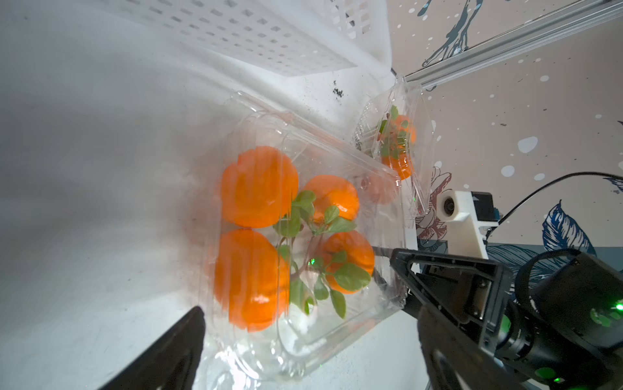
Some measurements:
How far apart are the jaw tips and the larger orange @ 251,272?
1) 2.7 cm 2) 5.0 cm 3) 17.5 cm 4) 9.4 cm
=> 2
